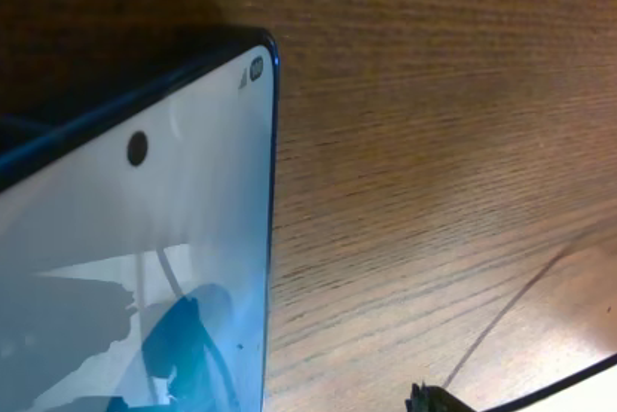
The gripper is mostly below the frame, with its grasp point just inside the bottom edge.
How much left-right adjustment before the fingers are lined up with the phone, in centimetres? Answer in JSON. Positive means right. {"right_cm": -2.8}
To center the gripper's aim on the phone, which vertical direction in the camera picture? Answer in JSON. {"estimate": "up"}
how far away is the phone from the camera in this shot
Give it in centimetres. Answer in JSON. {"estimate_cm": 5.9}
